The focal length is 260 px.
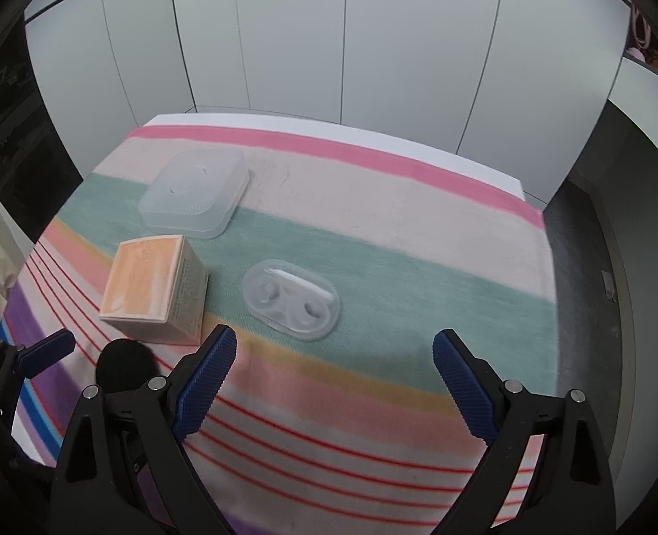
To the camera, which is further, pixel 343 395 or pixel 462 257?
pixel 462 257

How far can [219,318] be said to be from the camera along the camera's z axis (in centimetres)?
14.8

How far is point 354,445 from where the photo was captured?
0.113 m

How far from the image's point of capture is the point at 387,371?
0.134 metres

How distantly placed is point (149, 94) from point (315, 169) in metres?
1.300

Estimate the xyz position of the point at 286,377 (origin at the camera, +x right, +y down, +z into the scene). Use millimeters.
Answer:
(-23, 59, 132)

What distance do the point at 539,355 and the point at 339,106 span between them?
102.2 cm

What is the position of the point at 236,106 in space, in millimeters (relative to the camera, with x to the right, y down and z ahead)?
(-461, -788, 1064)

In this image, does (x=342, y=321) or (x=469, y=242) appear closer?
(x=342, y=321)

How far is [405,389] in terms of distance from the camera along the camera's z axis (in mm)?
128

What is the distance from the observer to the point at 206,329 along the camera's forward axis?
14.5cm

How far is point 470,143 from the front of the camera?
2.512 ft

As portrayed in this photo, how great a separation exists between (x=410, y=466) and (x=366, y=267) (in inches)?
4.94

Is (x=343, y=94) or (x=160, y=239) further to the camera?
(x=343, y=94)

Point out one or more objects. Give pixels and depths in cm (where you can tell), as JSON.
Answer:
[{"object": "frosted box", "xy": [195, 192], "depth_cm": 17.0}, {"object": "clear case", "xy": [290, 299]}]

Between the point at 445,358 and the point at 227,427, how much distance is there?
0.116m

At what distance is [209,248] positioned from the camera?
6.89 inches

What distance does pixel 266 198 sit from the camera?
0.200m
